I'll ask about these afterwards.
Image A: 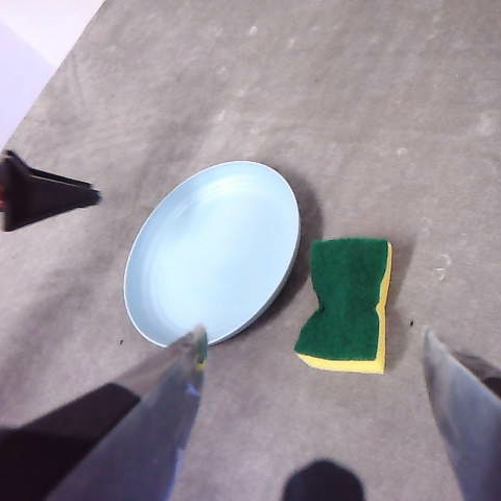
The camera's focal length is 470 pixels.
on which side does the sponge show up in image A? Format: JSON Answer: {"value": "right"}
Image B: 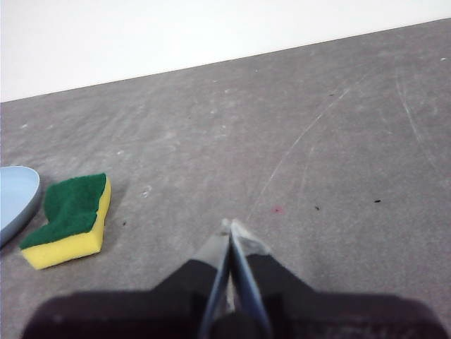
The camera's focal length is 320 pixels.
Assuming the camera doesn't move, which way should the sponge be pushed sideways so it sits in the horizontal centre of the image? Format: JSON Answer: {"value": "right"}
